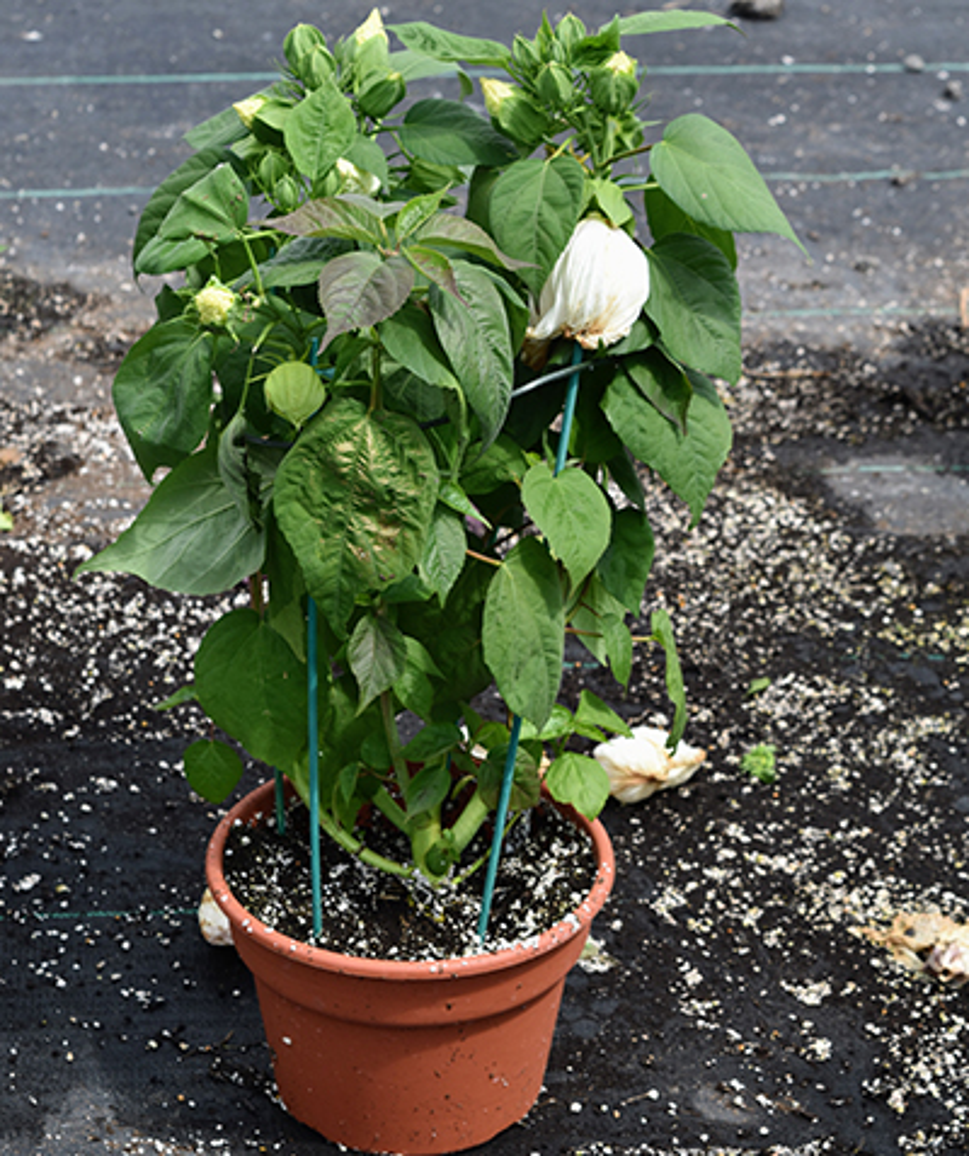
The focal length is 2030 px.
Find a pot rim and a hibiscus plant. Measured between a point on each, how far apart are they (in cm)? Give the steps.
Pot rim: pixel (400, 965), depth: about 135.4 cm
Hibiscus plant: pixel (429, 405), depth: about 126.3 cm
Difference across the image: about 36.6 cm
Depth difference = 135.4 - 126.3 = 9.1 cm
Total distance = sqrt(difference across the image^2 + depth difference^2) = sqrt(36.6^2 + 9.1^2) = 37.7 cm
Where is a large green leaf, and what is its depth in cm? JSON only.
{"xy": [357, 502], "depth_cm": 121.3}
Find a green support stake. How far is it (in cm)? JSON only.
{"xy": [517, 720], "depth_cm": 138.0}
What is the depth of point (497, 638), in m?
1.290
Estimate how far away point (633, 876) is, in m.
1.811
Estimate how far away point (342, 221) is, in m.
1.154
